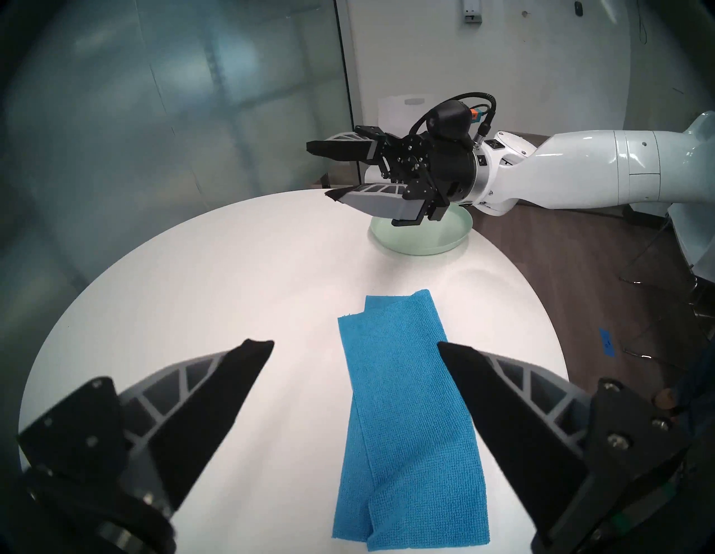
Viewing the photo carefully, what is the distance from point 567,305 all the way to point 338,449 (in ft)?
4.72

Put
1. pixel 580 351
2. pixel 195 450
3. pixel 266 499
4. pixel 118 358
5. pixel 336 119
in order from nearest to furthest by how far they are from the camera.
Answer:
pixel 195 450, pixel 266 499, pixel 118 358, pixel 580 351, pixel 336 119

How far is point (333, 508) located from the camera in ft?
0.68

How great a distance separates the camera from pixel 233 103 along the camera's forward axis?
92.9cm

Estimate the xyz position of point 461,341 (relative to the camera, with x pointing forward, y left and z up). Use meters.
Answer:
(0.319, -0.127, -0.079)

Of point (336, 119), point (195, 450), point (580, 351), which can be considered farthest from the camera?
point (336, 119)

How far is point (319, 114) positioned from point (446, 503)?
5.602ft

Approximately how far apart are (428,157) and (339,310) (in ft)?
0.74

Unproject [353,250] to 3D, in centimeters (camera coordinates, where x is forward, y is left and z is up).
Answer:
(48.7, 0.4, 4.5)

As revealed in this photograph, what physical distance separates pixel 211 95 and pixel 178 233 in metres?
0.55

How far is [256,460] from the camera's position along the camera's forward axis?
0.803 ft

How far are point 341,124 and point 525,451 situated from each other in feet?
6.46

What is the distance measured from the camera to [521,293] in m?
0.36

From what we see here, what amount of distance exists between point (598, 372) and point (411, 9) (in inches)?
84.76

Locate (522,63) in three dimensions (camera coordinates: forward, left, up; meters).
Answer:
(1.506, -1.111, 1.414)

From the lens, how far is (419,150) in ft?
0.93

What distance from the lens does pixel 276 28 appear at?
101.5 cm

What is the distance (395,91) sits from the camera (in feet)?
5.60

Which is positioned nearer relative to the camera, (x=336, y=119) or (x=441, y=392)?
(x=441, y=392)

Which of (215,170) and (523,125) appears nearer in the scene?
(215,170)

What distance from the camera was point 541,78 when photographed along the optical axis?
5.109 feet

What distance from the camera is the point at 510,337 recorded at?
1.027 ft

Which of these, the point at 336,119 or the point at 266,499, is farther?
the point at 336,119
